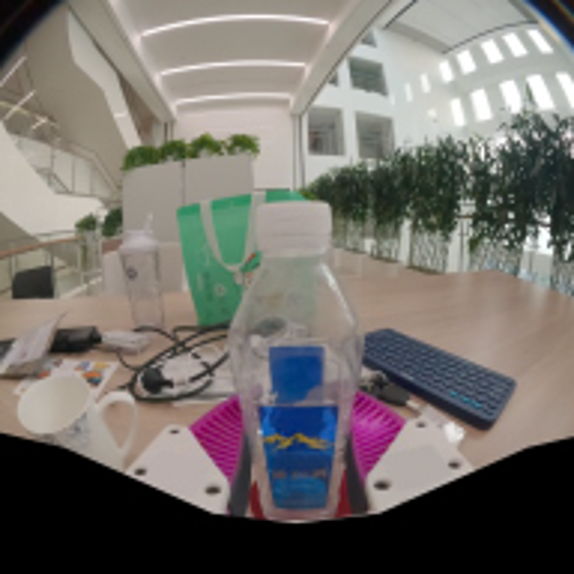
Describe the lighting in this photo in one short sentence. The scene is brightly lit, with long strip lights on the ceiling.
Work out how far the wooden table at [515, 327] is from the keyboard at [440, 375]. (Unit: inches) ~12.4 inches
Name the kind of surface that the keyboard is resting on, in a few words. a light wooden table
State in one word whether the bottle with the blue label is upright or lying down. Upright
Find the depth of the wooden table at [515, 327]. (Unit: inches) ~15.4 inches
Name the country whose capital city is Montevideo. Uruguay
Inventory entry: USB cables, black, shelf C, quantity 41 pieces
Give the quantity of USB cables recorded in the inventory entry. 41 pieces
